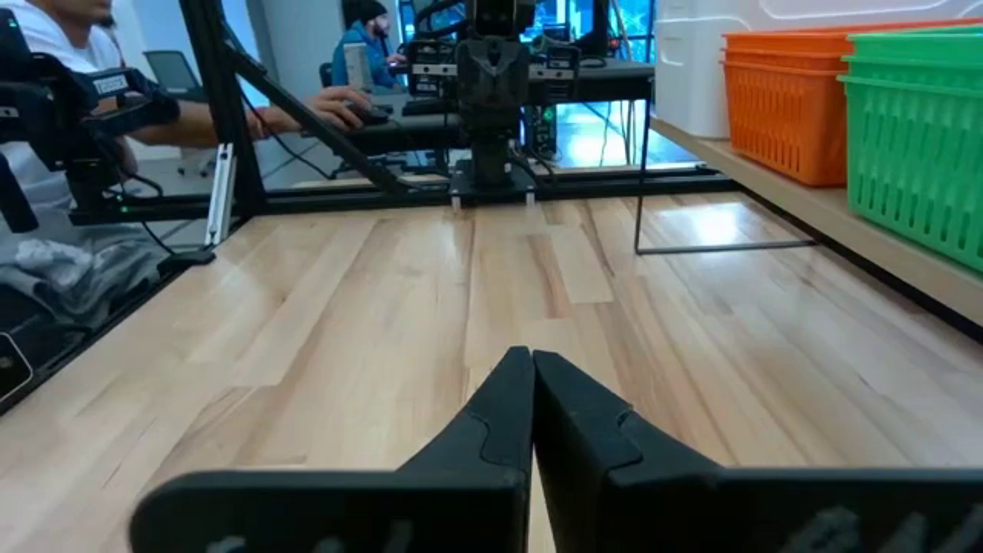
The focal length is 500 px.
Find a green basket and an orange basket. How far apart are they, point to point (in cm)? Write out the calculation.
Green basket: at (913, 122), depth ≈ 17.1 cm
Orange basket: at (787, 100), depth ≈ 25.4 cm
Difference in the image plane ≈ 3.8 cm
Depth difference = 25.4 − 17.1 = 8.3 cm
Total distance = √(difference in the image plane² + depth difference²) = √(3.8² + 8.3²) = 9.1 cm
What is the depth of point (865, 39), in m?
0.185
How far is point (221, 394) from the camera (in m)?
0.368
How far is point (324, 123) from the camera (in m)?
0.706
